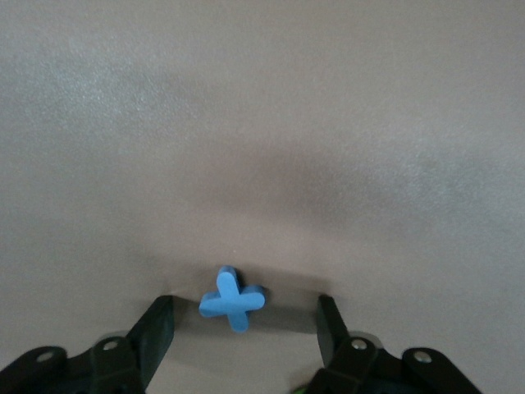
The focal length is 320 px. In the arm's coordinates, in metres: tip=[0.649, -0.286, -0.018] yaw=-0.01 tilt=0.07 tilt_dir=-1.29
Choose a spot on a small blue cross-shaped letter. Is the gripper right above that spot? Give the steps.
Small blue cross-shaped letter: pixel (232, 301)
Spot straight below the gripper: (245, 320)
Error right in the picture ≈ -0.003 m
Error up in the picture ≈ 0.022 m
Picture right, in the arm's axes = (cos(yaw), sin(yaw)) = (cos(-0.01), sin(-0.01)) = (1.000, -0.010)
Picture up, in the arm's axes = (-sin(yaw), cos(yaw)) = (0.010, 1.000)
Move = error right · picture right + error up · picture up = -0.003 · (1.000, -0.010) + 0.022 · (0.010, 1.000) = (-0.003, 0.022) m
Target = tip + move = (0.649, -0.286) + (-0.003, 0.022) = (0.646, -0.264) m
Length of the move = √((-0.003)² + 0.022²) = 0.022 m
Lined up (within 0.02 m)? 0.022 ≥ 0.02, so no
